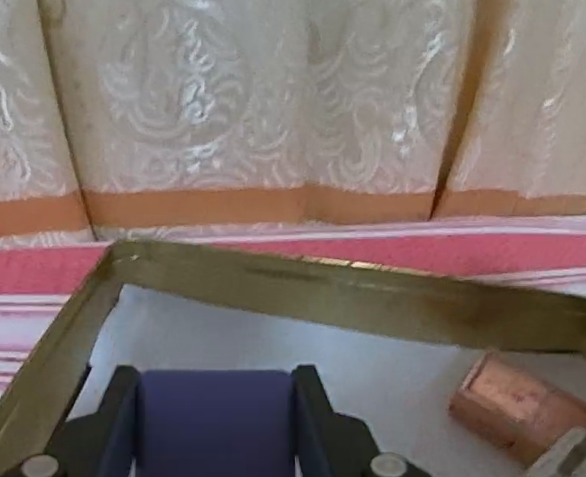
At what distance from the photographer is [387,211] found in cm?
36.3

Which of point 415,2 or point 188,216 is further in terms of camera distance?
point 188,216

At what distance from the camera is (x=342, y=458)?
0.259ft

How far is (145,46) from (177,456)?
0.231 metres

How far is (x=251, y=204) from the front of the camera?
32.9cm

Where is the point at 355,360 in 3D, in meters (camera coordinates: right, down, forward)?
(0.033, 0.061, 0.229)

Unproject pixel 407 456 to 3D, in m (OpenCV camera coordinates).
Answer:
(0.053, 0.094, 0.186)

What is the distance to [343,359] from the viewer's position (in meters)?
0.229

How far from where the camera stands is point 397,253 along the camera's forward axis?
335 mm

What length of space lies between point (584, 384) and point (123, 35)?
335 millimetres

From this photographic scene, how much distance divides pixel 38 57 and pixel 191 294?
0.542 ft

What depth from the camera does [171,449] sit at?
9.6 centimetres

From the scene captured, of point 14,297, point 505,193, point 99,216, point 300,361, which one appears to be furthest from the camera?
point 505,193

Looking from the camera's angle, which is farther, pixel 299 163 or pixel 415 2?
pixel 299 163

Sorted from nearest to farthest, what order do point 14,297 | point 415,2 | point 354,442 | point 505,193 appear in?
1. point 354,442
2. point 14,297
3. point 415,2
4. point 505,193

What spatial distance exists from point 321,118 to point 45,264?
21.3cm

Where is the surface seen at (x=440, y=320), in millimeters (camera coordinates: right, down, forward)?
(80, 42, 237)

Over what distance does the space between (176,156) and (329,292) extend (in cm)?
13.8

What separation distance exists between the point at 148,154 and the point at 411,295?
0.605 ft

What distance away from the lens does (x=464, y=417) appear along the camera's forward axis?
0.198 metres

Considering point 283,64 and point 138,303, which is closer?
point 138,303

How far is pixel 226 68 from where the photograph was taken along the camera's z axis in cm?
26.5

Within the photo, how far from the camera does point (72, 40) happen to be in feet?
0.784
